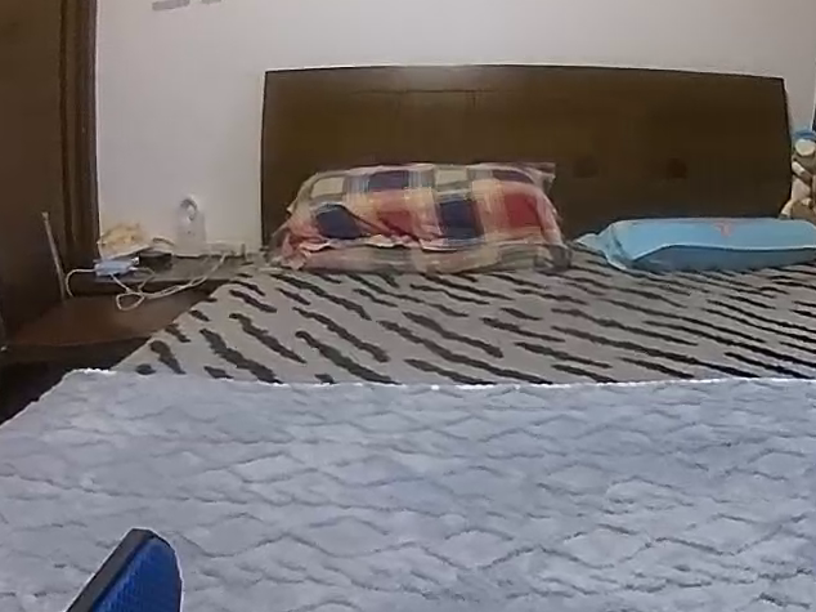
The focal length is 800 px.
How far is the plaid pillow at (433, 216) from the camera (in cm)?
184.4
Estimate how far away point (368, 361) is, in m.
1.169
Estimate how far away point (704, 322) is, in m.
1.332
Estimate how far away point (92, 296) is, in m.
1.759
